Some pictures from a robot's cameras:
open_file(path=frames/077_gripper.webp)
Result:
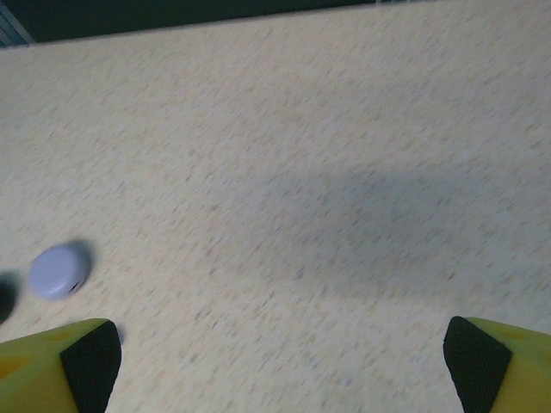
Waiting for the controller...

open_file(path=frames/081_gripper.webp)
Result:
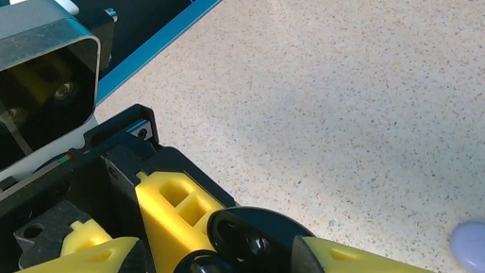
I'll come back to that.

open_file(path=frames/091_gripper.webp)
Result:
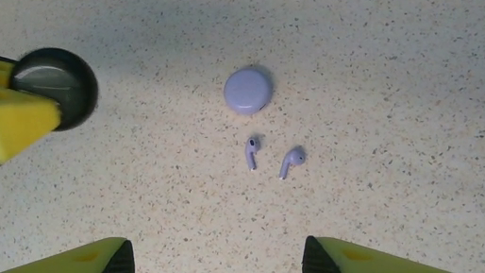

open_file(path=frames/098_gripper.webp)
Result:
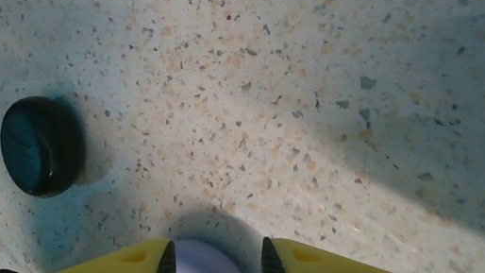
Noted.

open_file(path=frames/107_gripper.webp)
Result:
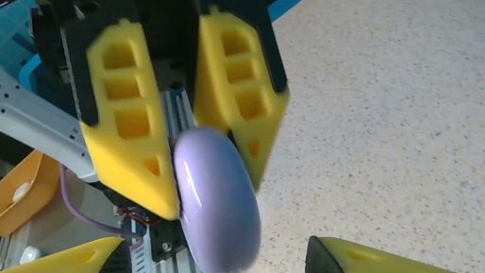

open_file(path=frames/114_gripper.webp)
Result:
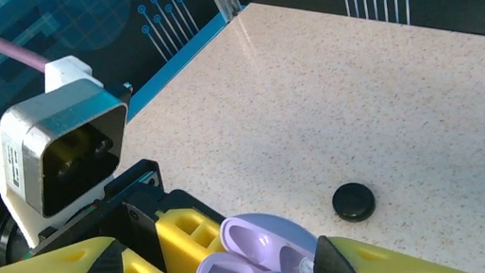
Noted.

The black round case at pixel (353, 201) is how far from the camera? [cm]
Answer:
~43.5 centimeters
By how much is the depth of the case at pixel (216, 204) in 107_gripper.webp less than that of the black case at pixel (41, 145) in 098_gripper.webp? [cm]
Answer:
6.4 centimeters
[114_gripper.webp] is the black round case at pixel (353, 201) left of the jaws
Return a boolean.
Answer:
false
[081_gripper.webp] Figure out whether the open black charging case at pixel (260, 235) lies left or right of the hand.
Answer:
right
